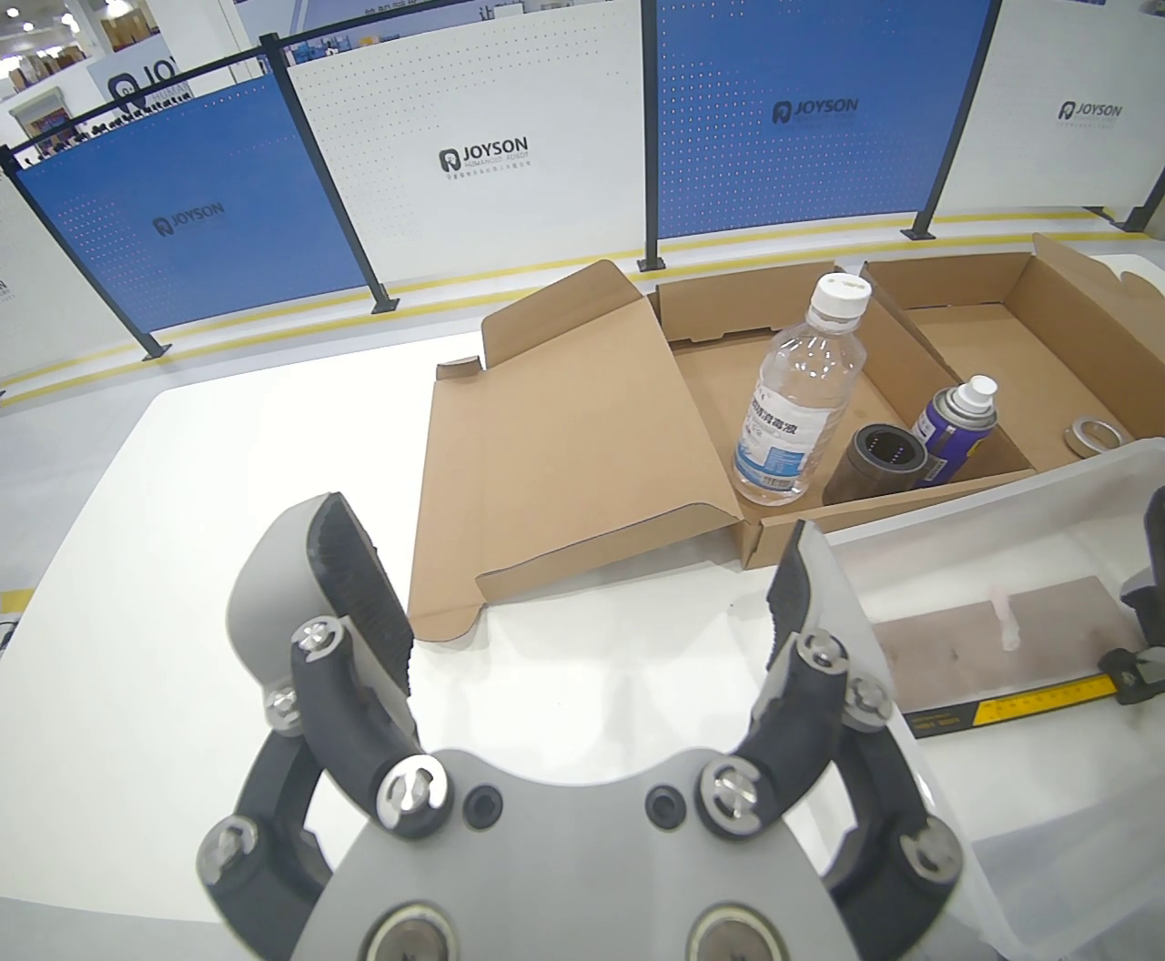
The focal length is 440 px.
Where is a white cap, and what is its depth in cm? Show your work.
Pixel: (843, 295)
Endpoints: (829, 328), (849, 274)
Apparent size = √((849 - 829)² + (328 - 274)²) = 58 px
True size ≈ 3.2 cm
Distance from the camera = focal length · true size / apparent size = 440 · 3.2 / 58 = 24.3 cm
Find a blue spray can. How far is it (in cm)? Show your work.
Pixel: (960, 415)
Endpoints: (925, 409), (974, 450)
Apparent size = √((974 - 925)² + (450 - 409)²) = 64 px
True size ≈ 4.3 cm
Distance from the camera = focal length · true size / apparent size = 440 · 4.3 / 64 = 29.6 cm
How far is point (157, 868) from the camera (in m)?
0.263
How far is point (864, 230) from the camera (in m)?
2.224
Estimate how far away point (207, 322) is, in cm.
241.6
